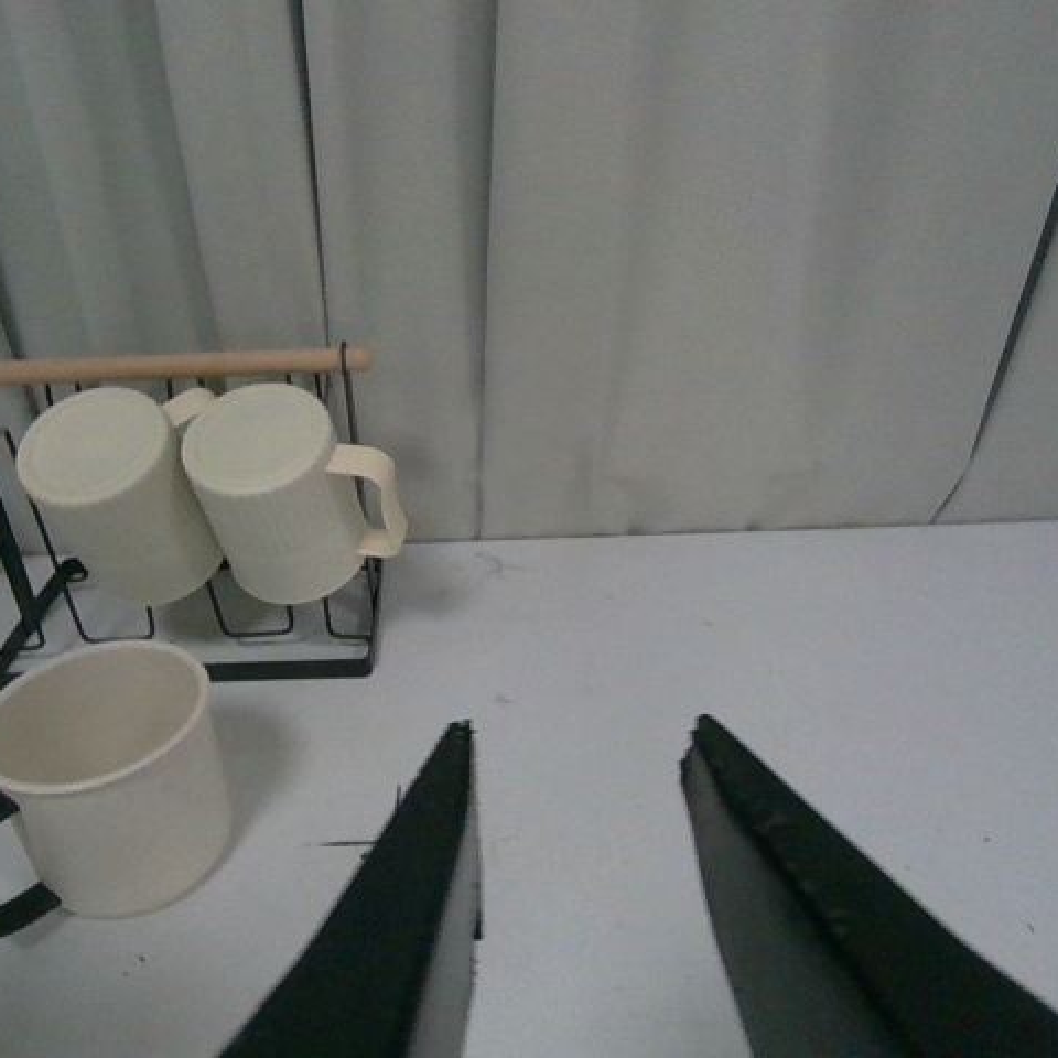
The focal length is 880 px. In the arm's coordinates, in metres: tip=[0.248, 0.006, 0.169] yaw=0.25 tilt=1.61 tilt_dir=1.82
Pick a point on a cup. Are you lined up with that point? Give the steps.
Cup: at (95, 748)
Spot straight below the gripper: below the image
Error right in the image ≈ -0.193 m
Error up in the image ≈ 0.242 m
Image right, in the arm's axes = (cos(yaw), sin(yaw)) = (cos(0.25), sin(0.25)) = (0.969, 0.247)
Image up, in the arm's axes = (-sin(yaw), cos(yaw)) = (-0.247, 0.969)
Move = error right × image right + error up × image up = -0.193 × (0.969, 0.247) + 0.242 × (-0.247, 0.969) = (-0.247, 0.187) m
Goal = tip + move = (0.248, 0.006) + (-0.247, 0.187) = (0.001, 0.193) m
Length of the move = √((-0.247)² + 0.187²) = 0.310 m
Lined up (within 0.02 m)? 0.310 ≥ 0.02, so no
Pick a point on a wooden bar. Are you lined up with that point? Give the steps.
Wooden bar: at (272, 362)
Spot straight below the gripper: below the image
Error right in the image ≈ -0.121 m
Error up in the image ≈ 0.393 m
Image right, in the arm's axes = (cos(yaw), sin(yaw)) = (cos(0.25), sin(0.25)) = (0.969, 0.247)
Image up, in the arm's axes = (-sin(yaw), cos(yaw)) = (-0.247, 0.969)
Move = error right × image right + error up × image up = -0.121 × (0.969, 0.247) + 0.393 × (-0.247, 0.969) = (-0.214, 0.351) m
Goal = tip + move = (0.248, 0.006) + (-0.214, 0.351) = (0.034, 0.357) m
Length of the move = √((-0.214)² + 0.351²) = 0.411 m
Lined up (within 0.02 m)? 0.411 ≥ 0.02, so no
